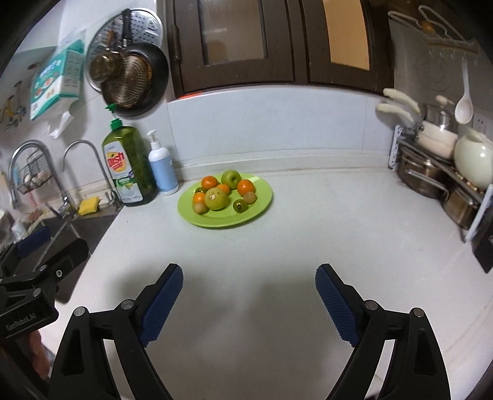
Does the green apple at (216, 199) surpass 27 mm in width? yes
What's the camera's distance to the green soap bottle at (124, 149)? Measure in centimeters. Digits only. 37.5
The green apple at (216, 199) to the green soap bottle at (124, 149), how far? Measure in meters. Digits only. 0.272
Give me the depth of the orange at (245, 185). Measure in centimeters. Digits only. 42.9
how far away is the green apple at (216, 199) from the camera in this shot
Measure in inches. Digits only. 15.2
